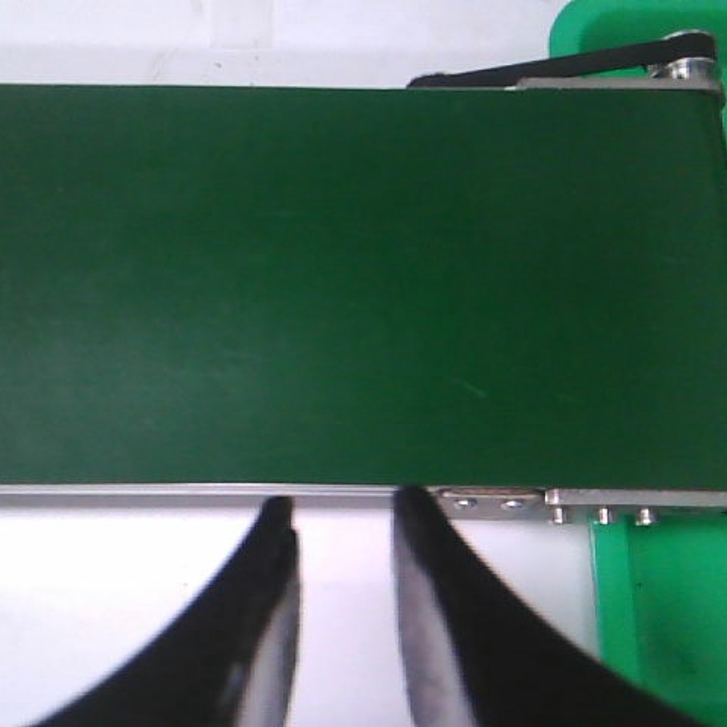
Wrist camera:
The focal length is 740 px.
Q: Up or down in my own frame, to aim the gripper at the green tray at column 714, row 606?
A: down
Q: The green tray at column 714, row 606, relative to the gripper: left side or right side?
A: right
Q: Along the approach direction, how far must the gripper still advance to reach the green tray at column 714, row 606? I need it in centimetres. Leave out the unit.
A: 14.5
